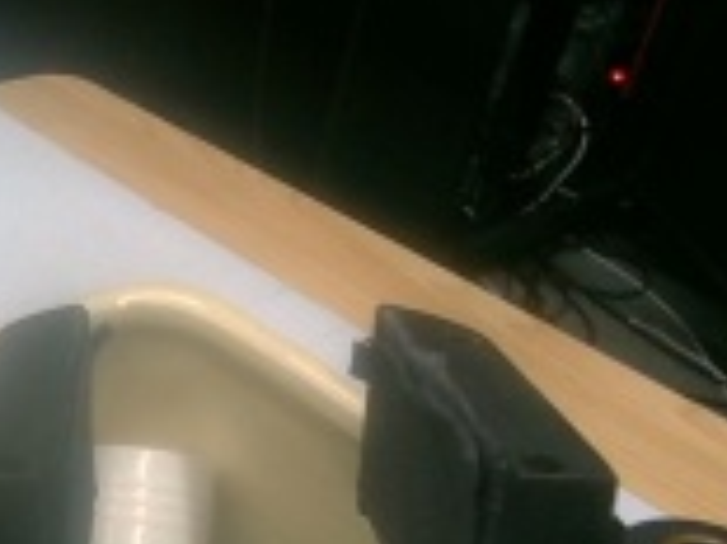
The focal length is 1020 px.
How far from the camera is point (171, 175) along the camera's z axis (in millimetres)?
504

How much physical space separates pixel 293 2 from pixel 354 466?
4.453ft

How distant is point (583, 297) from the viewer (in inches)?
72.04

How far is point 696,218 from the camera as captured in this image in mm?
1787

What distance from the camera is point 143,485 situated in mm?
167

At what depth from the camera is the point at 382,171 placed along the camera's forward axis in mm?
1493

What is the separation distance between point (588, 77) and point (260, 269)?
1.545m

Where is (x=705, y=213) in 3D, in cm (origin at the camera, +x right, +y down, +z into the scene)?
(52.3, -8.6, 176.4)

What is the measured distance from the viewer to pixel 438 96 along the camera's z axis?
1.480m

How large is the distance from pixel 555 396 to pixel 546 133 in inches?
58.93

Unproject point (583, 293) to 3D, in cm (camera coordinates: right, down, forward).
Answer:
(36.1, 4.1, 185.0)

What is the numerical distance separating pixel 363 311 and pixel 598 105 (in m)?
1.536

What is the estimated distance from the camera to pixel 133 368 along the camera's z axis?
17.5 centimetres

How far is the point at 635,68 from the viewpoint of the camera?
74.41 inches

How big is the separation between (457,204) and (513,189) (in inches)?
8.60

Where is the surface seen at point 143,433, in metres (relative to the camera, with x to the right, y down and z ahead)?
(-0.040, 0.029, 0.180)

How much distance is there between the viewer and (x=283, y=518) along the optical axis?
0.174 m

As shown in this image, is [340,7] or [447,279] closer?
[447,279]

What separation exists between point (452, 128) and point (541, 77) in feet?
1.172
